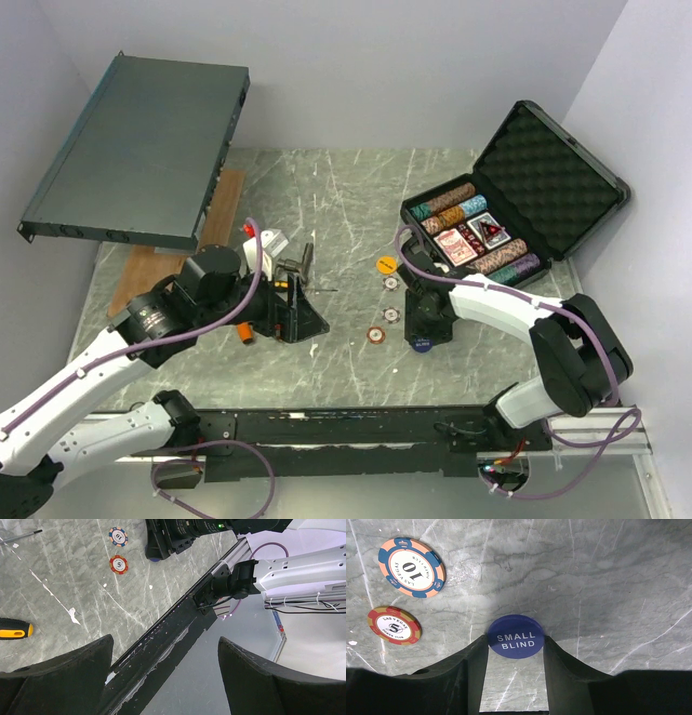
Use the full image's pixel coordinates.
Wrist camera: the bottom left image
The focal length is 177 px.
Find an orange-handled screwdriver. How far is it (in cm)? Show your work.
Location: (15, 629)
Edges: (16, 619), (16, 639)
Size in the image = 639 - 619 = 20 px
Real size: about 2.8 cm
Depth = focal length * real size / size in the image = 177 * 2.8 / 20 = 24.8 cm
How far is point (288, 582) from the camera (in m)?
0.39
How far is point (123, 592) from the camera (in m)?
0.37
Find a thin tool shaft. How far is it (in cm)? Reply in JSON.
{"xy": [20, 537], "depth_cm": 27.2}
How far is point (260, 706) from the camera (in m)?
0.08
